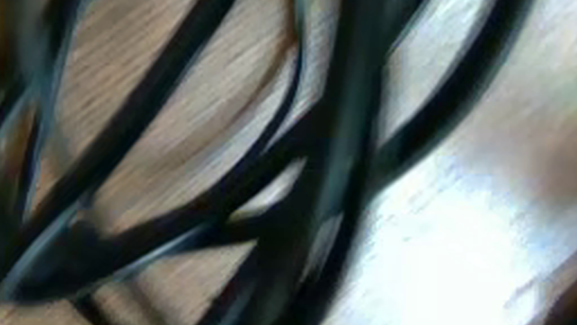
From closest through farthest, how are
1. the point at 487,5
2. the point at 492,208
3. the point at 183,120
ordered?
1. the point at 183,120
2. the point at 487,5
3. the point at 492,208

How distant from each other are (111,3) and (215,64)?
3.1 cm

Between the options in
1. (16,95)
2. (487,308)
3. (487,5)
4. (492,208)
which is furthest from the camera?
(487,308)

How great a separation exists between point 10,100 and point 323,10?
7.7 centimetres

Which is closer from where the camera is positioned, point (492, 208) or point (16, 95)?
point (16, 95)

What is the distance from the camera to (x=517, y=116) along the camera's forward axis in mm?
246

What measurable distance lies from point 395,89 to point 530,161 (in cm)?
8.2

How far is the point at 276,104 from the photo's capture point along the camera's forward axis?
0.589 ft

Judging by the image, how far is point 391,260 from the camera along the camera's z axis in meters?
0.24

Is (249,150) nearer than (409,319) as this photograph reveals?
Yes

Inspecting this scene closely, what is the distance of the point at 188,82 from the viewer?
16.0 centimetres

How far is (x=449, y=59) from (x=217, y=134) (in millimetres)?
77

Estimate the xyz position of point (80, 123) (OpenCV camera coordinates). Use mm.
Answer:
(-43, -8, 148)

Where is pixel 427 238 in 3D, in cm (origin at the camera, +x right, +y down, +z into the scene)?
(4.3, 2.4, 24.9)

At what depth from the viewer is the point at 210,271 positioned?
0.19 m

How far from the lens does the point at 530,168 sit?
26.6 centimetres

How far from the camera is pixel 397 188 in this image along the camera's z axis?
0.23 metres

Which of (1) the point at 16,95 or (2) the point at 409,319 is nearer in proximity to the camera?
(1) the point at 16,95

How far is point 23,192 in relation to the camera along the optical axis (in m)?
0.14

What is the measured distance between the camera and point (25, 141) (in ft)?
0.46

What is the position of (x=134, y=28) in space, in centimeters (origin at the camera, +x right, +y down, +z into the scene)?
(-3.1, -2.7, 14.4)

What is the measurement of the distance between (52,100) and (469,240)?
16.9 cm

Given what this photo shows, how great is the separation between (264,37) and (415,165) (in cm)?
7.6
